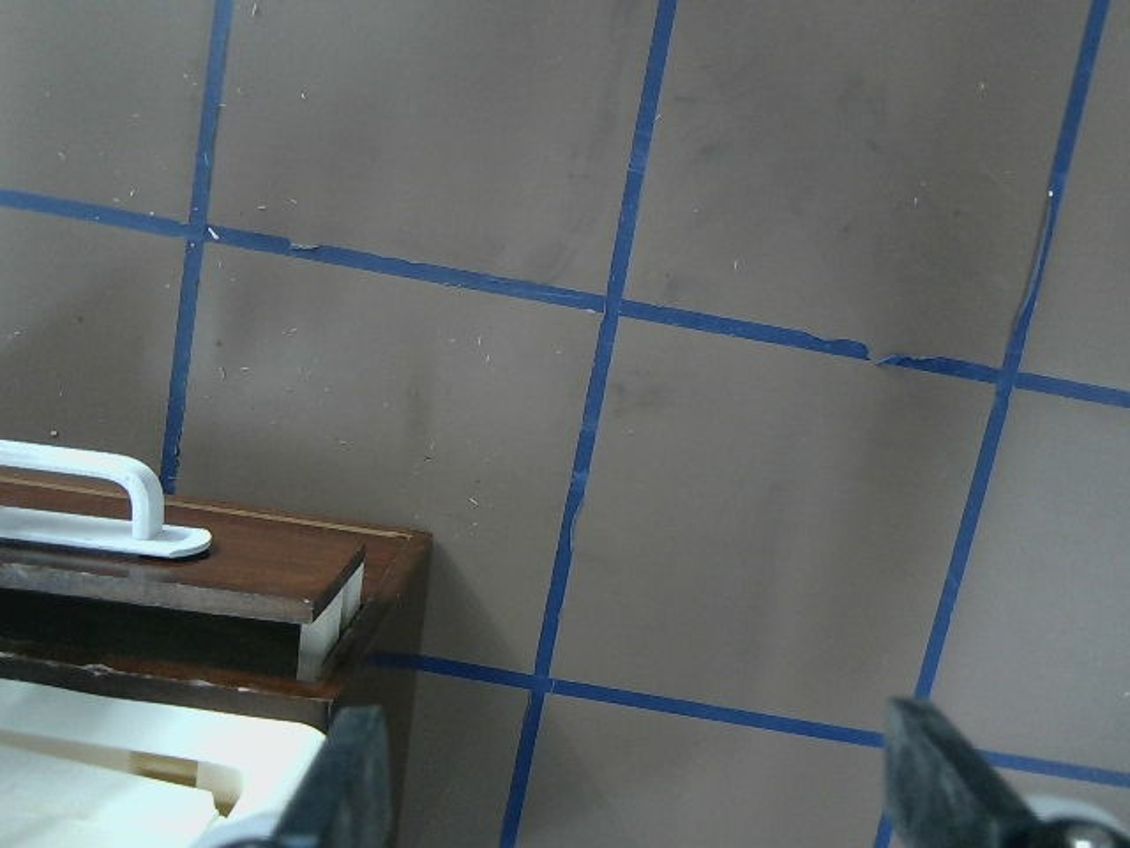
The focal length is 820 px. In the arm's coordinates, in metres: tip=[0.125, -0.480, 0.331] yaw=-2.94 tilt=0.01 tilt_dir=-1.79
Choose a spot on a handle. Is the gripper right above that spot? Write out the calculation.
Handle: pixel (119, 469)
Spot straight below the gripper: (590, 472)
Error right in the picture ≈ -0.207 m
Error up in the picture ≈ 0.026 m
Picture right, in the arm's axes = (cos(yaw), sin(yaw)) = (cos(-2.94), sin(-2.94)) = (-0.980, -0.200)
Picture up, in the arm's axes = (-sin(yaw), cos(yaw)) = (0.200, -0.980)
Move = error right × picture right + error up × picture up = -0.207 × (-0.980, -0.200) + 0.026 × (0.200, -0.980) = (0.208, 0.016) m
Target = tip + move = (0.125, -0.480) + (0.208, 0.016) = (0.333, -0.464) m
Length of the move = √(0.208² + 0.016²) = 0.209 m
Lined up (within 0.02 m)? 0.209 ≥ 0.02, so no
